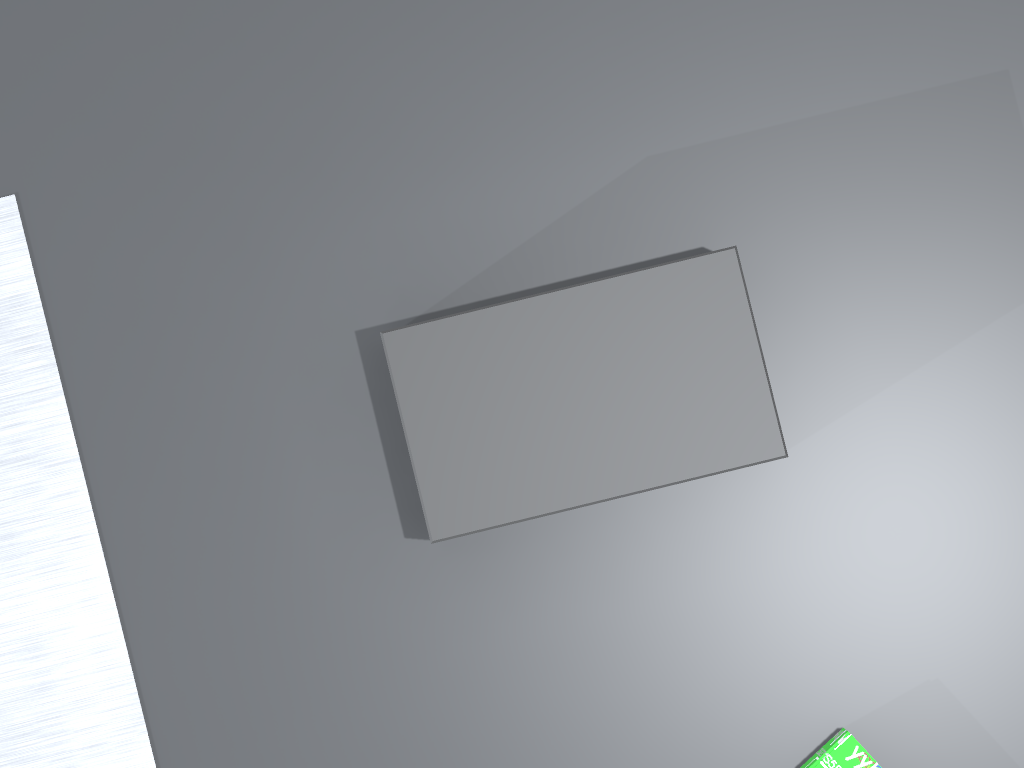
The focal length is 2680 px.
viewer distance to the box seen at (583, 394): 34.1 inches.
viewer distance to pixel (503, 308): 34.2 inches.
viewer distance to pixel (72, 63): 36.0 inches.
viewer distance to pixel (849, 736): 35.2 inches.
